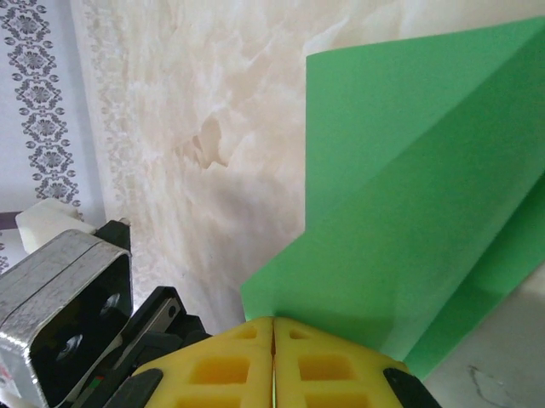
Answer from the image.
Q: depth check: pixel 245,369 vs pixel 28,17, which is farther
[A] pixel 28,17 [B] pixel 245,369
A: A
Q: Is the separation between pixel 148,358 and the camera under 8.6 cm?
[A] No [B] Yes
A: A
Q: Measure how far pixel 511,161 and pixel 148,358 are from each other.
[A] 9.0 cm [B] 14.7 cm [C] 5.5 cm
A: B
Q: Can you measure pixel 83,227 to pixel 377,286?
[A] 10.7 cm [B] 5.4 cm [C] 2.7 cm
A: A
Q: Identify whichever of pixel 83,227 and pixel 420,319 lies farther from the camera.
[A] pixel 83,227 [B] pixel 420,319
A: A
